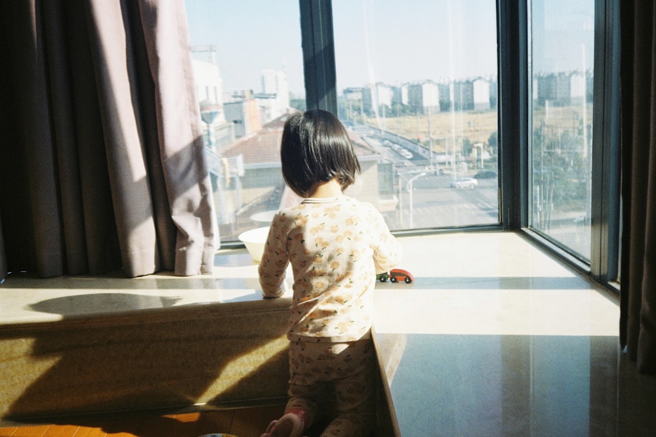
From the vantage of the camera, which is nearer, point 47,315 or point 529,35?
point 47,315

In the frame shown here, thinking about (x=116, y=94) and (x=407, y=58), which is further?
(x=407, y=58)

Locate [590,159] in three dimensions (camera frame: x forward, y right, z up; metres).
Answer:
(1.62, 0.74, 0.17)

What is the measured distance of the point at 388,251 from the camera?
1329 mm

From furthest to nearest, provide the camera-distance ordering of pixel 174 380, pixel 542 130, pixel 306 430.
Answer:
pixel 542 130
pixel 174 380
pixel 306 430

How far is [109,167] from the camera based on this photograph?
69.9 inches

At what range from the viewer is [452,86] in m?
2.10

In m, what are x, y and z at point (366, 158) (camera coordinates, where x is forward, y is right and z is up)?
(2.17, 0.15, 0.23)

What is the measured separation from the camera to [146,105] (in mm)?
1823

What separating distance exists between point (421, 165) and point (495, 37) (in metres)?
0.53

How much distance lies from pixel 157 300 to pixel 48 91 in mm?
805

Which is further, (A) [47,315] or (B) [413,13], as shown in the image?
(B) [413,13]

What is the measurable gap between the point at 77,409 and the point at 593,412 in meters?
1.26

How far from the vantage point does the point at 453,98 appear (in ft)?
6.93

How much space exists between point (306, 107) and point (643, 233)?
50.8 inches

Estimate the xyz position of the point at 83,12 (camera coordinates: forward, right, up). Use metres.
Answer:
(1.77, -0.76, 0.64)

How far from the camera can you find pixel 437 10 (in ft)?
6.70

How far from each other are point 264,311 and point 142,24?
970 millimetres

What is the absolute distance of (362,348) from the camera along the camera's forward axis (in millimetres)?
1273

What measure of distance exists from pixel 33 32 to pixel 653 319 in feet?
6.00

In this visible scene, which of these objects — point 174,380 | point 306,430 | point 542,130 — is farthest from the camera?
point 542,130

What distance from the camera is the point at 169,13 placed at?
175cm

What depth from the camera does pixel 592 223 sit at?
5.17 ft
